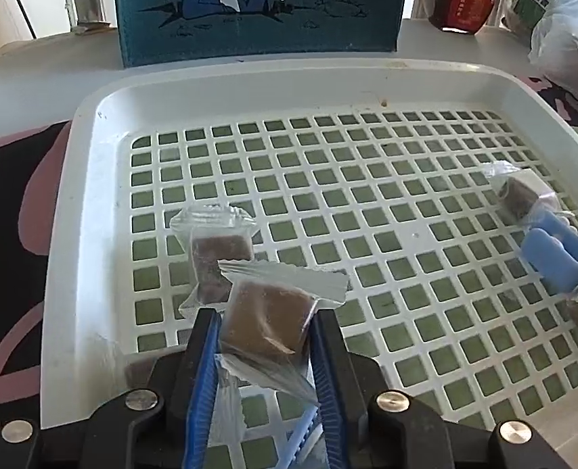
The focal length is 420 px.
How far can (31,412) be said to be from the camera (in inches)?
5.13

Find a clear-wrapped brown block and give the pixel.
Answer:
(269, 323)

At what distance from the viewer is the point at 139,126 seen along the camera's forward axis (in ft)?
0.741

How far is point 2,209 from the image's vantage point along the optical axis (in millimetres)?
191

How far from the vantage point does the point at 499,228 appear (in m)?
0.204

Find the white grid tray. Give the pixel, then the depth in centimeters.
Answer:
(84, 181), 16.4 centimeters

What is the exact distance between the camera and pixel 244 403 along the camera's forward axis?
138 millimetres

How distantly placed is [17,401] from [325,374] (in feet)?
0.419

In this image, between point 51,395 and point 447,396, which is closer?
point 51,395

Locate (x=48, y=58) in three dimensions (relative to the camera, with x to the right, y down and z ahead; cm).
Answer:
(-21.8, -15.9, 30.7)

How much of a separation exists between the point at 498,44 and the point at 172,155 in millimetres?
424

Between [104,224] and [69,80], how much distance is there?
185mm

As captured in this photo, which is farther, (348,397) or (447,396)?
(447,396)

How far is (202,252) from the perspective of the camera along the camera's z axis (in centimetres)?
15.4

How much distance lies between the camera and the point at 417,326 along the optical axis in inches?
6.47

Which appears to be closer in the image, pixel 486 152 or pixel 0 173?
pixel 0 173

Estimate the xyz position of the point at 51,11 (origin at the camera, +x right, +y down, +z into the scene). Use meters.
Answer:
(-0.415, -0.393, 0.568)

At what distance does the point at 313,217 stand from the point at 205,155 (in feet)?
0.230

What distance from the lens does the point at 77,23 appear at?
1.127 ft
